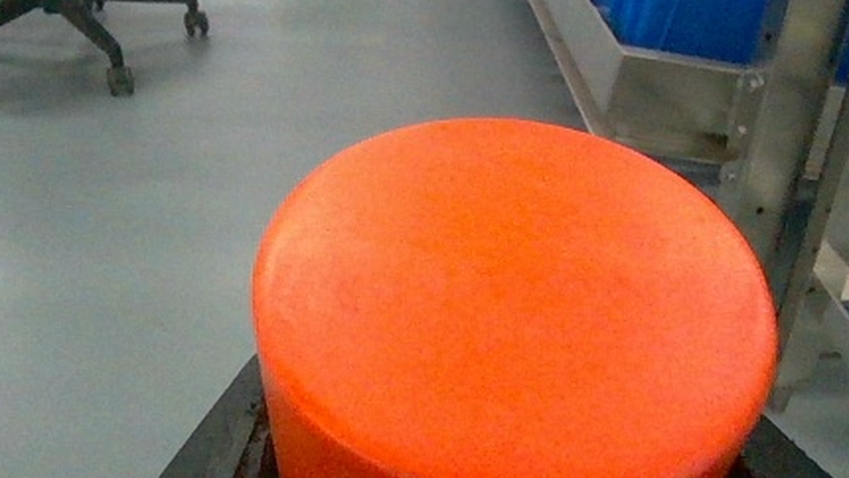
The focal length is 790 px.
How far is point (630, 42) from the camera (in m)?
0.838
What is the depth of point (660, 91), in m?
0.799
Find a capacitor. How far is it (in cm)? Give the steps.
Location: (516, 346)
Opposite edges: (263, 390), (769, 390)
Span in pixels = 769 - 263 = 506 px
Actual span ~ 4.1 cm
Depth = focal length * actual span / span in pixels = 790 * 4.1 / 506 = 6.4 cm
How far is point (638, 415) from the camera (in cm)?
6.0
